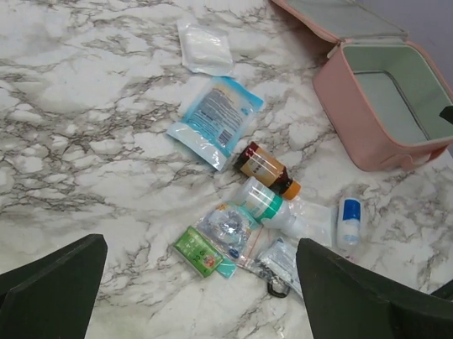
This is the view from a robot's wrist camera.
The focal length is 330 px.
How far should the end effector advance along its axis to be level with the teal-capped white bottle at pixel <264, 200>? 20.4 cm ahead.
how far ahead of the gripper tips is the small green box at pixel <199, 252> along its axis It's 13.2 cm.
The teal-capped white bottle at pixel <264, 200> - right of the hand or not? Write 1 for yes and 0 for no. 1
